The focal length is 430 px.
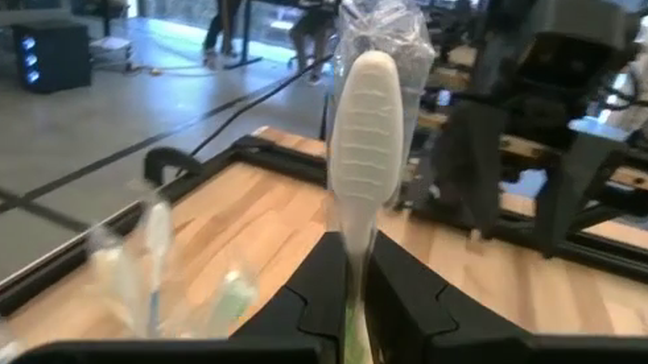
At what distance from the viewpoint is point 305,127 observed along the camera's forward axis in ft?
10.830

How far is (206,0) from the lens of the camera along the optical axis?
4.917 m

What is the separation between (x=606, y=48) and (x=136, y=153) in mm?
2753

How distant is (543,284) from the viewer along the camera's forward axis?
56.7cm

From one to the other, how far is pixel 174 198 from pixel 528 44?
1.651 ft

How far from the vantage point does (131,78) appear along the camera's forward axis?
12.891 ft

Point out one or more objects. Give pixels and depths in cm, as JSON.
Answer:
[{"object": "wrapped green toothbrush", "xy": [362, 136], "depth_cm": 9.0}]

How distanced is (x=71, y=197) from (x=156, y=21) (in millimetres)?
3845

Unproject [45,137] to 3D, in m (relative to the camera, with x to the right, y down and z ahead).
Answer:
(-1.757, -0.280, 2.631)

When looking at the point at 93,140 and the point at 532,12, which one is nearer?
the point at 532,12

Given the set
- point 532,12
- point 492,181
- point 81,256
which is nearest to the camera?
point 492,181

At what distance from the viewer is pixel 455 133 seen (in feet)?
0.870

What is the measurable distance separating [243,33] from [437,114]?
15.864 ft

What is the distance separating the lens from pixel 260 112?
135.85 inches

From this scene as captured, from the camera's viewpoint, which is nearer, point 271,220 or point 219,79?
point 271,220

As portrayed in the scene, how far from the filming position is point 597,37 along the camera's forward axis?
0.226 meters

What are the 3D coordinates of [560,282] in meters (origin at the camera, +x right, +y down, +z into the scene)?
(0.314, 0.134, 0.576)

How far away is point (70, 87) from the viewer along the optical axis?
338.2cm
